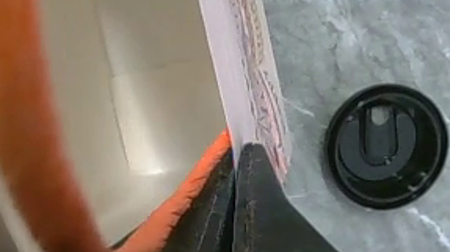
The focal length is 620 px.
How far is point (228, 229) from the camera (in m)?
0.10
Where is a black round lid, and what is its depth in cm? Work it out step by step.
Pixel: (384, 143)
Edge pixels: (361, 93), (414, 199)
Size in the image = sqrt((414 - 361)**2 + (199 - 93)**2) = 119 px
Physical size ~ 8.6 cm
Distance = focal length * physical size / size in the image = 620 * 8.6 / 119 = 44.8 cm
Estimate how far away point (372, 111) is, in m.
0.44
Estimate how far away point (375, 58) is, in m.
0.45
